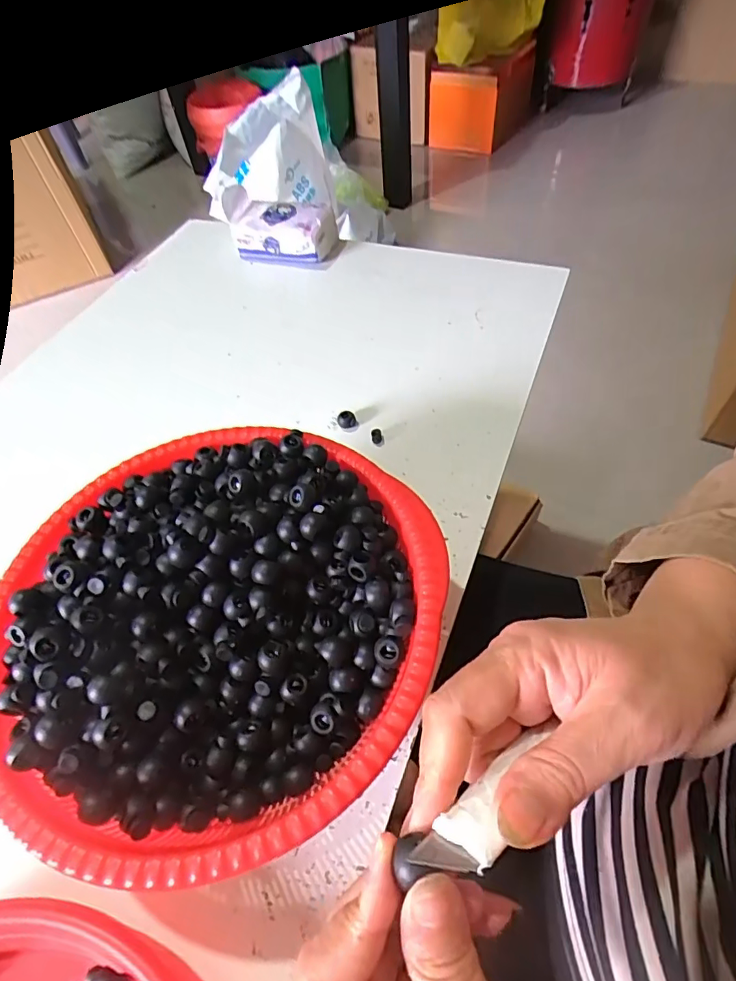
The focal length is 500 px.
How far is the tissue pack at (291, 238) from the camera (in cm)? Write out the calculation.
Endpoints: (229, 229), (339, 239)
Real span ≈ 13.3 cm
Span in pixels = sqrt((339 - 229)^2 + (239 - 229)^2) = 110 px
Distance = focal length * real span / span in pixels = 500 * 13.3 / 110 = 60.5 cm
